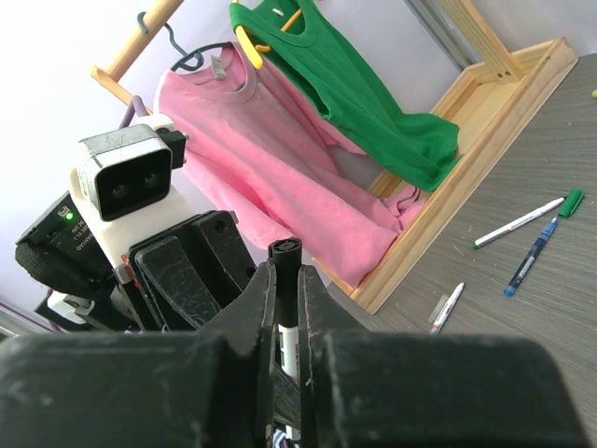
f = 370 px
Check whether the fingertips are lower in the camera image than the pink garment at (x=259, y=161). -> Yes.
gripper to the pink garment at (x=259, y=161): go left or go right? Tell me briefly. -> Left, I think.
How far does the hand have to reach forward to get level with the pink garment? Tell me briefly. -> About 345mm, forward only.
